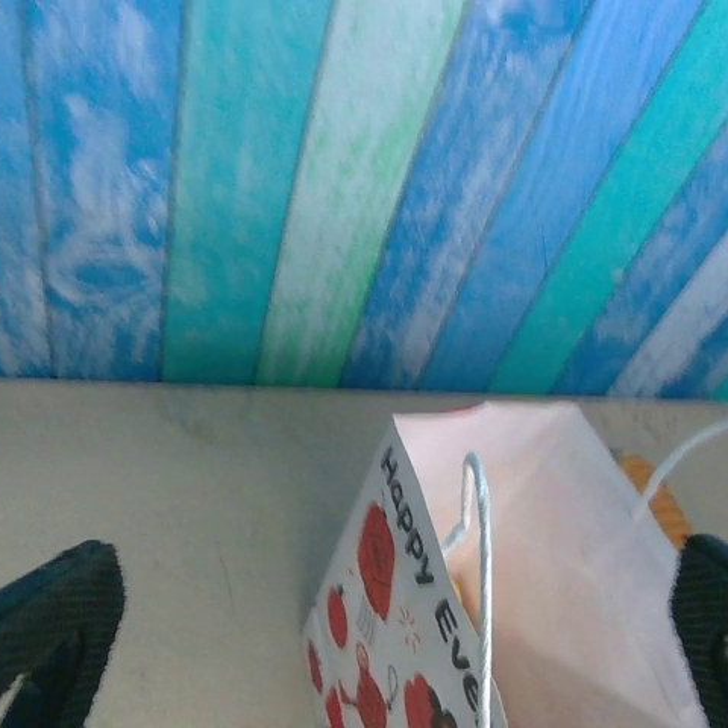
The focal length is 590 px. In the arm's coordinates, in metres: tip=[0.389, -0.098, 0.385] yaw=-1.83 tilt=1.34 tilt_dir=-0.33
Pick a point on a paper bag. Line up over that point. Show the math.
Paper bag: pixel (587, 648)
Spot straight below the gripper: below the picture
Offset right in the picture ≈ 0.164 m
Offset up in the picture ≈ 0.086 m
Picture right, in the arm's axes = (cos(yaw), sin(yaw)) = (cos(-1.83), sin(-1.83)) = (-0.256, -0.967)
Picture up, in the arm's axes = (-sin(yaw), cos(yaw)) = (0.967, -0.256)
Move = offset right × picture right + offset up × picture up = 0.164 × (-0.256, -0.967) + 0.086 × (0.967, -0.256) = (0.041, -0.181) m
Target = tip + move = (0.389, -0.098) + (0.041, -0.181) = (0.430, -0.279) m
Distance to move = √(0.041² + (-0.181)²) = 0.186 m
Already lined up (within 0.02 m)? 0.186 ≥ 0.02, so no
